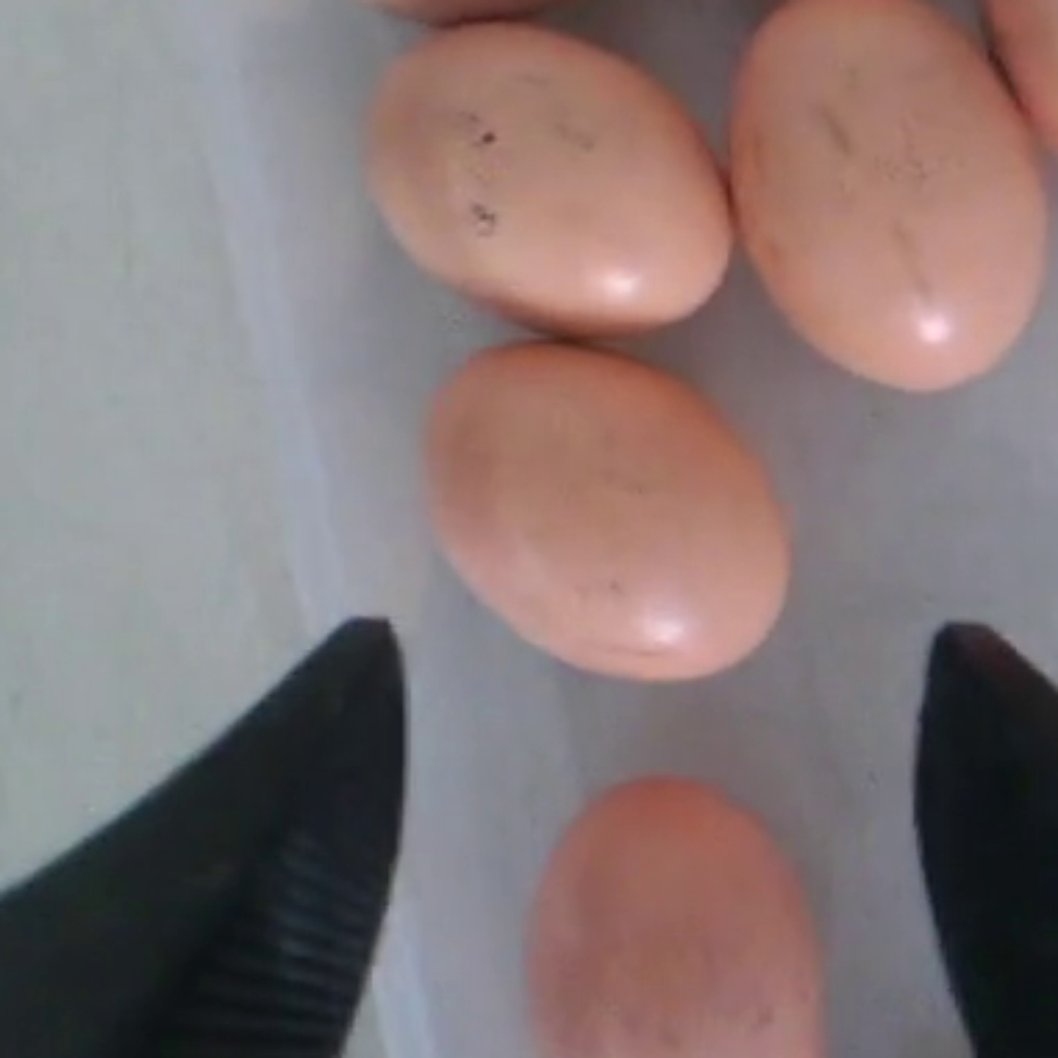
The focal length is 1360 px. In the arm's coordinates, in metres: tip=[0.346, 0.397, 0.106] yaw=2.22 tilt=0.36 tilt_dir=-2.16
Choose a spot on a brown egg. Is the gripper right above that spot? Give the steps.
Brown egg: pixel (670, 926)
Spot straight below the gripper: (724, 586)
Gap right in the picture ~ -0.006 m
Gap up in the picture ~ -0.044 m
Picture right, in the arm's axes = (cos(yaw), sin(yaw)) = (cos(2.22), sin(2.22)) = (-0.605, 0.797)
Picture up, in the arm's axes = (-sin(yaw), cos(yaw)) = (-0.797, -0.605)
Move = gap right * picture right + gap up * picture up = -0.006 * (-0.605, 0.797) + (-0.044) * (-0.797, -0.605) = (0.039, 0.022) m
Target = tip + move = (0.346, 0.397) + (0.039, 0.022) = (0.385, 0.419) m
Distance to move = sqrt(0.039**2 + 0.022**2) = 0.045 m
Lined up (within 0.02 m)? 0.045 >= 0.02, so no
